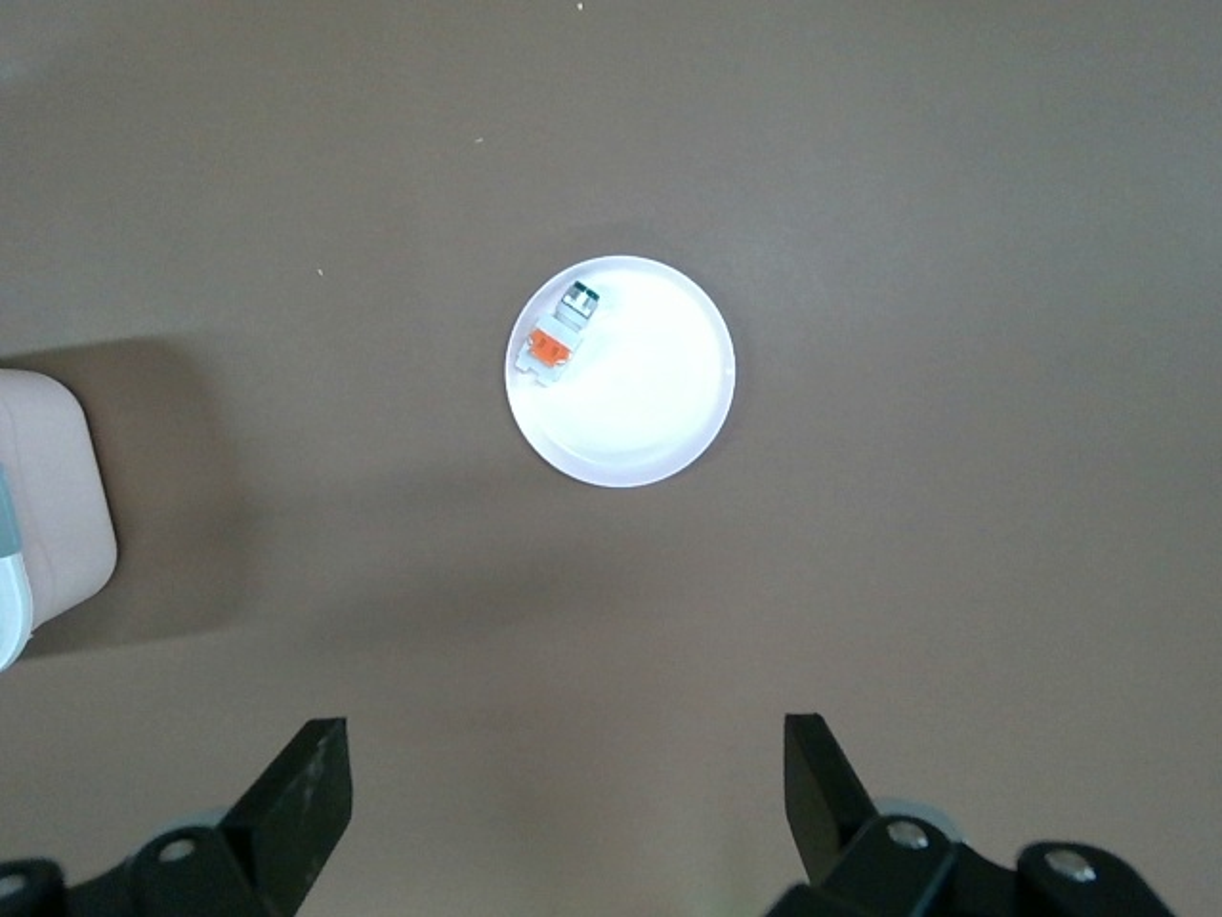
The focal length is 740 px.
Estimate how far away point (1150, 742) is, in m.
0.646
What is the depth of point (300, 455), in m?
0.621
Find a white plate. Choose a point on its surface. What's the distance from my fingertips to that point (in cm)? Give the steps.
Where the fingertips would meet: pixel (566, 730), depth ≈ 16.4 cm
White plate: pixel (638, 402), depth ≈ 60.7 cm
Ahead = object depth - fingertip depth = 60.7 - 16.4 = 44.3 cm
Right of the fingertips ≈ 3.0 cm
Down from the fingertips ≈ -10.8 cm
Total distance = sqrt(ahead^2 + right^2 + down^2) = sqrt(44.3^2 + 3.0^2 + (-10.8)^2) = 45.7 cm
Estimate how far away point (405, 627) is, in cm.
64.1
